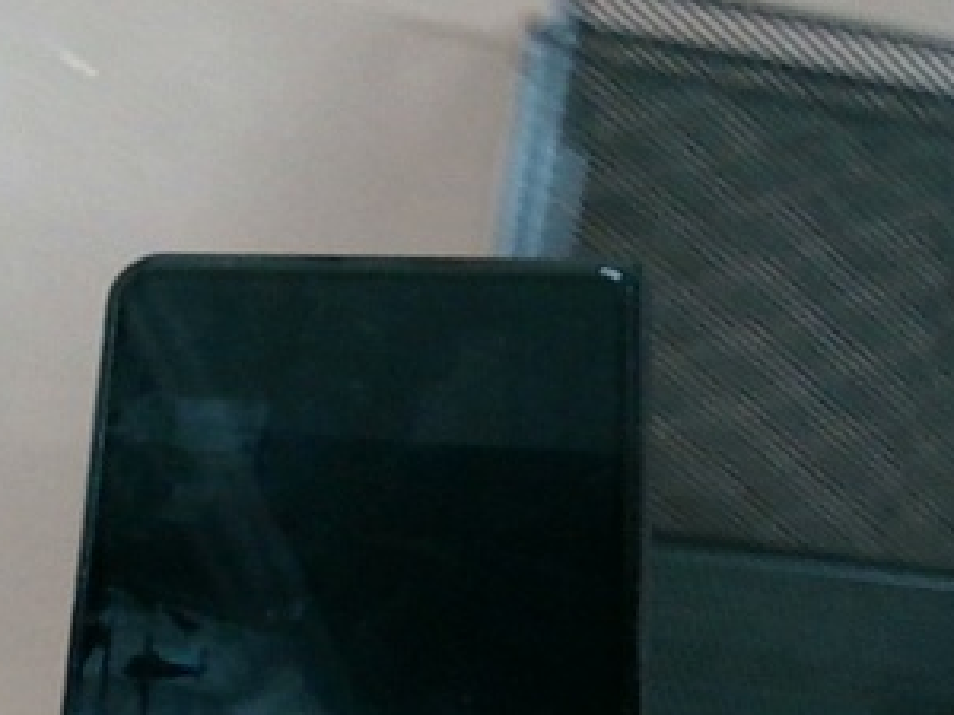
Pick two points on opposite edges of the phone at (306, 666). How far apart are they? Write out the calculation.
Physical size ≈ 6.9 cm
Opposite edges: (72, 660), (637, 675)
Size in pixels = √((637 - 72)² + (675 - 660)²) = 565 px
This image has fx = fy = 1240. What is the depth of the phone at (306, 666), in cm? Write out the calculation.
Depth = focal length × physical size / size in pixels = 1240 × 6.9 / 565 = 15.1 cm
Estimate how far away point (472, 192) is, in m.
0.398
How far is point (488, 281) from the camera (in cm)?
15.6
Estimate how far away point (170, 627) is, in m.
0.151
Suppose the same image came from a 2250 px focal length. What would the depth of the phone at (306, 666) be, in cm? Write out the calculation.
Depth = focal length × physical size / size in pixels = 2250 × 6.9 / 565 = 27.5 cm
